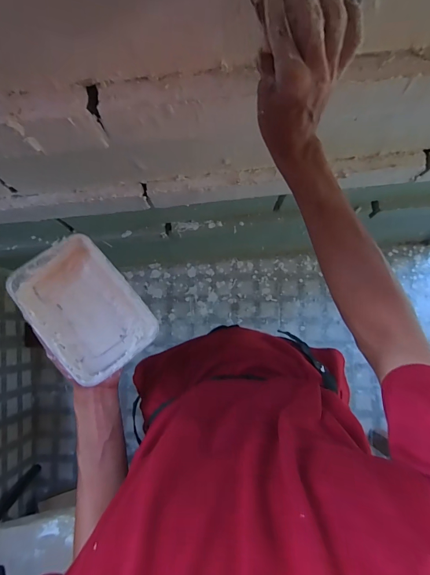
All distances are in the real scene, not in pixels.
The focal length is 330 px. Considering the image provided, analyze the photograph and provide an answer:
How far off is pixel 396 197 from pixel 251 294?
0.717 m

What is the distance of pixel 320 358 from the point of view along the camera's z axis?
554mm

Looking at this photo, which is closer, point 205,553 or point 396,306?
point 205,553

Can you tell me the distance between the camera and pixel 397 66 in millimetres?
443

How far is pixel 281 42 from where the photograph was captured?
0.963ft

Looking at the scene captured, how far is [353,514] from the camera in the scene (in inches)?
8.36

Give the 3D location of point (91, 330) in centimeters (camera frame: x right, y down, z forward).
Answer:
(-16.2, 5.6, 42.8)

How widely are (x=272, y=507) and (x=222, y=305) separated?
1287mm

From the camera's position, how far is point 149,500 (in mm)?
252

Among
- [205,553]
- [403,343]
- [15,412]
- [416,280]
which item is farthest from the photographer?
[416,280]

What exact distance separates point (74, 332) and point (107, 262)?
0.101 m

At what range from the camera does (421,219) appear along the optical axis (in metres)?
1.302

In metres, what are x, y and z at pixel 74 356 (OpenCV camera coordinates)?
(-0.173, 0.085, 0.402)

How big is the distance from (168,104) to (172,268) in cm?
111.7

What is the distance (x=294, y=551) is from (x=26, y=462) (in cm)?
153.0

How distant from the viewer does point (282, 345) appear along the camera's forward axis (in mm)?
507

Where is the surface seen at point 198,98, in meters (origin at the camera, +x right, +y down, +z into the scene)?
(-0.022, -0.257, 0.451)

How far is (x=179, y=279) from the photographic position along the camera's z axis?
1544 mm

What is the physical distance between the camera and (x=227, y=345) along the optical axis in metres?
0.486

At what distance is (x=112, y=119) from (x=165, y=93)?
3.32 inches

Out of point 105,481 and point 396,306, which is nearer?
point 396,306

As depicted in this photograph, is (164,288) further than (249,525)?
Yes

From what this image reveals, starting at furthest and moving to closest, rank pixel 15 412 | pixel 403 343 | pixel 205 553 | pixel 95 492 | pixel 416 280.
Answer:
pixel 416 280 → pixel 15 412 → pixel 95 492 → pixel 403 343 → pixel 205 553
